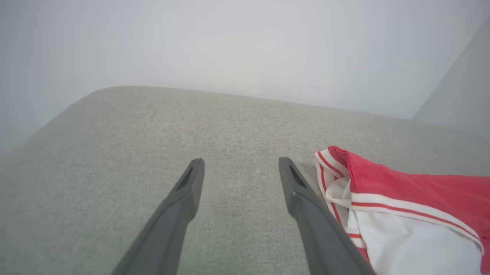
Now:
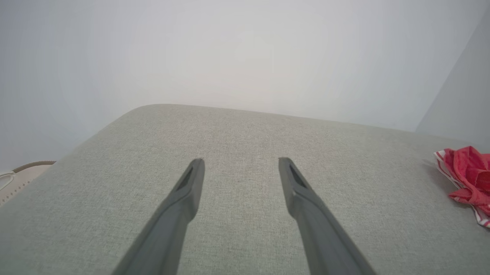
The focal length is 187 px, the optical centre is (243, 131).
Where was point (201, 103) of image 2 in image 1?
[180, 83]
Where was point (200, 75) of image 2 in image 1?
[177, 48]
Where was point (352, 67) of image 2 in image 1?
[359, 45]
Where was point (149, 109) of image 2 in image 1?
[110, 95]
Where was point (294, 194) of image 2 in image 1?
on the gripper
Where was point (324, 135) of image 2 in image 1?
[335, 134]
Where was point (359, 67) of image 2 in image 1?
[367, 45]
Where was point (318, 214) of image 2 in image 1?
on the gripper
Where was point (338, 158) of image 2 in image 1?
hidden
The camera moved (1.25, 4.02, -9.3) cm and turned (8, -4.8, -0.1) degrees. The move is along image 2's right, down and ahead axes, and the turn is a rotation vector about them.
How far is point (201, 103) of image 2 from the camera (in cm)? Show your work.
Match in image 1: (180, 83)
Lens distortion: small
With the camera's turn undone = (180, 83) rotated by (-8, 4.8, 0.1) degrees = (198, 111)
Parallax in y = 111 - 103 = 8 px, too small to triangulate
Depth by eye ≈ 71.8 cm
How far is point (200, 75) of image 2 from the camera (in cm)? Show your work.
Match in image 1: (177, 48)
Lens distortion: small
With the camera's turn undone = (177, 48) rotated by (-8, 4.8, 0.1) degrees = (197, 79)
Parallax in y = 79 - 75 = 4 px, too small to triangulate
Depth by eye ≈ 66.8 cm
